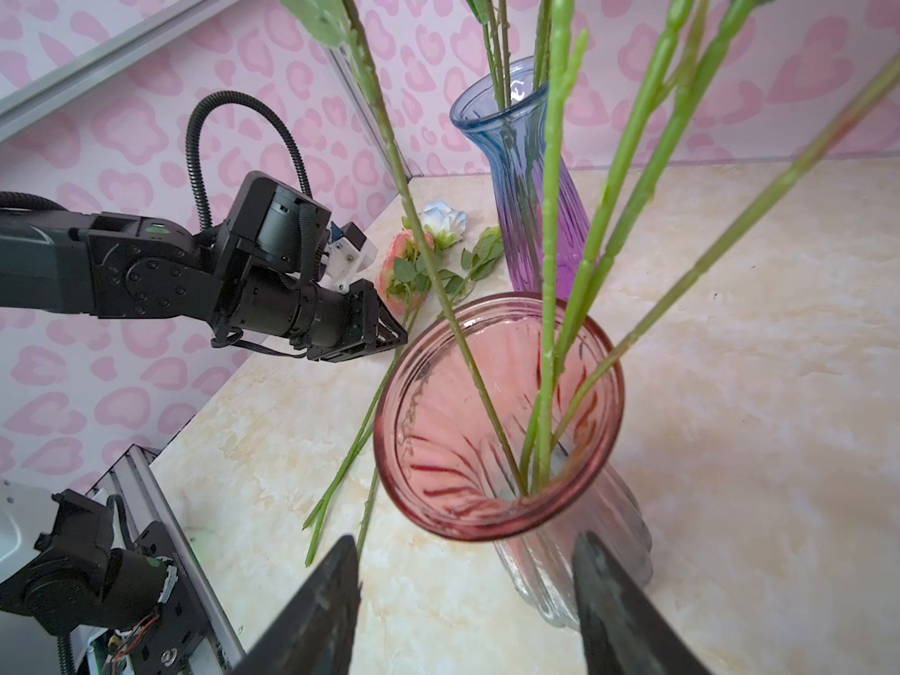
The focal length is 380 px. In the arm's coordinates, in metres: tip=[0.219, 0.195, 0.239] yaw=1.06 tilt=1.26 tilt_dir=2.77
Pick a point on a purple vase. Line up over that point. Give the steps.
Purple vase: at (506, 132)
Going straight down, the gripper lands at: (600, 656)
Error right in the image ≈ 0.032 m (measured parallel to the ground, though from here the point appears left of the landing spot)
Error up in the image ≈ 0.299 m
Image right, in the arm's axes = (cos(yaw), sin(yaw)) = (cos(1.06), sin(1.06)) = (0.489, 0.872)
Image up, in the arm's axes = (-sin(yaw), cos(yaw)) = (-0.872, 0.489)
Move = error right · image right + error up · image up = 0.032 · (0.489, 0.872) + 0.299 · (-0.872, 0.489) = (-0.245, 0.174) m
Target = tip + move = (0.219, 0.195) + (-0.245, 0.174) = (-0.026, 0.369) m
Length of the move = √((-0.245)² + 0.174²) = 0.301 m
Lined up before the move (within 0.02 m)? 0.301 ≥ 0.02, so no
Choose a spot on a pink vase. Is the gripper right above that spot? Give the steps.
Pink vase: at (476, 514)
Going straight down, the gripper lands at: (600, 656)
Error right in the image ≈ -0.006 m
Error up in the image ≈ 0.019 m
Image right, in the arm's axes = (cos(yaw), sin(yaw)) = (cos(1.06), sin(1.06)) = (0.489, 0.872)
Image up, in the arm's axes = (-sin(yaw), cos(yaw)) = (-0.872, 0.489)
Move = error right · image right + error up · image up = -0.006 · (0.489, 0.872) + 0.019 · (-0.872, 0.489) = (-0.020, 0.004) m
Target = tip + move = (0.219, 0.195) + (-0.020, 0.004) = (0.199, 0.199) m
Length of the move = √((-0.020)² + 0.004²) = 0.02040 m
Lined up (within 0.02 m)? 0.02040 ≥ 0.02, so no
